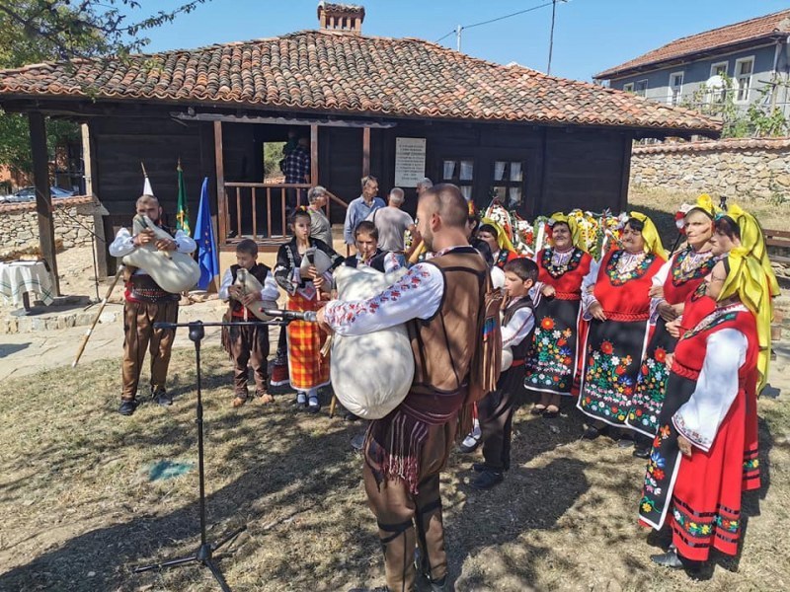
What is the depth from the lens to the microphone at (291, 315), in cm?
259.3
